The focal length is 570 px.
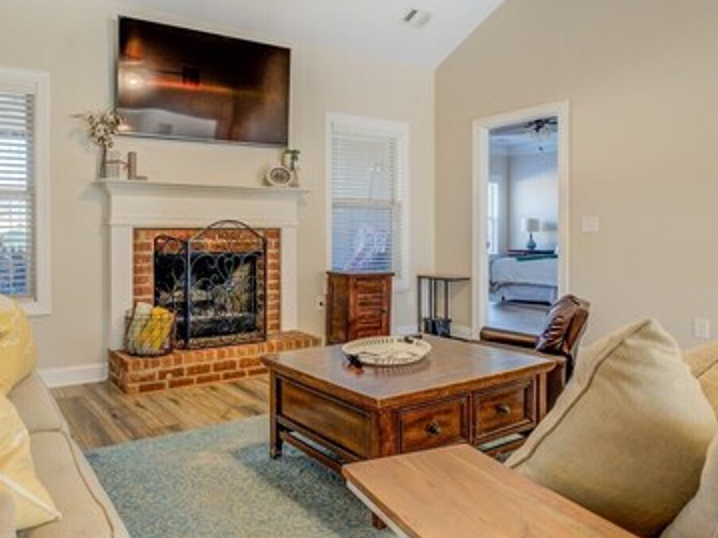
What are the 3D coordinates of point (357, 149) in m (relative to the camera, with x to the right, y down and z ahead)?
(-0.07, -1.16, 5.58)

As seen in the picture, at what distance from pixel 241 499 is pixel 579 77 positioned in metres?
4.28

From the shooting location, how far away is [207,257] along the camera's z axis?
444cm

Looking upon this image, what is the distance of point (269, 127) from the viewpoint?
477cm

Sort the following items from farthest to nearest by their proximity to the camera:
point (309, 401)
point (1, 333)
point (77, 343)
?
1. point (77, 343)
2. point (309, 401)
3. point (1, 333)

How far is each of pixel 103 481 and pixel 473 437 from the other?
162 centimetres

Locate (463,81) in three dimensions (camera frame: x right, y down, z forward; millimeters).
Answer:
(950, -1829, 5796)

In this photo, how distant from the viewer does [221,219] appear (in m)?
4.47

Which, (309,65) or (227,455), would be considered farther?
(309,65)

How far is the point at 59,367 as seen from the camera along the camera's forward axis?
150 inches

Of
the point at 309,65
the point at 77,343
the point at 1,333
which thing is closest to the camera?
the point at 1,333

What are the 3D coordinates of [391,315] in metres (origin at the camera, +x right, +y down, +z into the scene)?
(0.25, 0.44, 5.48)

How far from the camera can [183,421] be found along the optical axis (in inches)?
125

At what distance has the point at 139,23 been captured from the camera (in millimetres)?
3978

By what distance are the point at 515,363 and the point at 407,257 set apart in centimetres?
325

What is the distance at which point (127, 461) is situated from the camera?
8.45 ft

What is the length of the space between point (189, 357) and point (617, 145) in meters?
3.64

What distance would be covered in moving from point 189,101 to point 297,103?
1.10m

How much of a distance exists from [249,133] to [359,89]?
4.42 feet

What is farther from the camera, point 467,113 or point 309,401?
point 467,113

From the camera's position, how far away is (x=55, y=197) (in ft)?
12.3

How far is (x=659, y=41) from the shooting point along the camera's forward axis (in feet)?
14.9

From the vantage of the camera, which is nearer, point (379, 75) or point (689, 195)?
point (689, 195)
